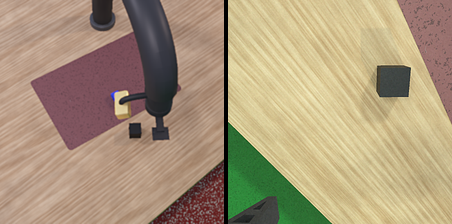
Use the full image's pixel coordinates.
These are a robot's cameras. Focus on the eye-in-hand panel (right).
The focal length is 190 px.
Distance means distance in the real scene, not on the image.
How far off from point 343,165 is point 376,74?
14.7 cm

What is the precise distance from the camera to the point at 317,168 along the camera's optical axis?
302 millimetres

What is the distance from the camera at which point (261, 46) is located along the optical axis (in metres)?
0.250

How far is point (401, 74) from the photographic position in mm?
216

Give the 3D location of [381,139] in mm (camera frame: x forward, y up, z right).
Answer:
(280, -40, 62)

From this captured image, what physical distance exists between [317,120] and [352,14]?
0.145 m

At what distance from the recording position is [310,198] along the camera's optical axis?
12.61 inches

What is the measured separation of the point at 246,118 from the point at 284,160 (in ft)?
0.269

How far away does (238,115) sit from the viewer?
0.281 meters

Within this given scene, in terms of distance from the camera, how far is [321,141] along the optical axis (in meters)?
0.286

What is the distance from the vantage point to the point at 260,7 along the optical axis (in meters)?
0.236

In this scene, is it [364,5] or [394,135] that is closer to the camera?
[364,5]

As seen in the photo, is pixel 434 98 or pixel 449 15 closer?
pixel 449 15

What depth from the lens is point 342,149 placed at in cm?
28.9

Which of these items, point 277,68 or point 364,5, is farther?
point 277,68

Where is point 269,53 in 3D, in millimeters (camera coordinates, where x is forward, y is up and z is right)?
(252, 75, -90)

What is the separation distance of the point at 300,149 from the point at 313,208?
1.271 ft
